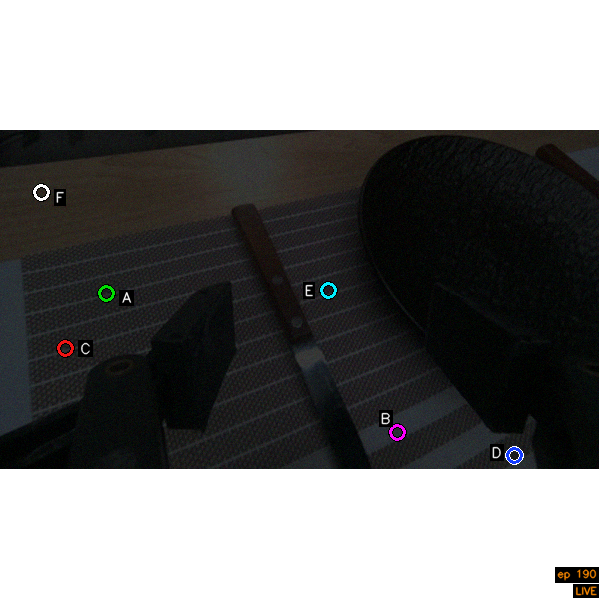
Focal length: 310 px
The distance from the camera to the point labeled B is 157 millimeters.
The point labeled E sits 188 millimeters from the camera.
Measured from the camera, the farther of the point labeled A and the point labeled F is the point labeled F.
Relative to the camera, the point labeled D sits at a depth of 160 millimeters.
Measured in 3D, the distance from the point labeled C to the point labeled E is 142 millimeters.
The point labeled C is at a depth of 150 millimeters.
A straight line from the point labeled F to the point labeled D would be 340 millimeters long.
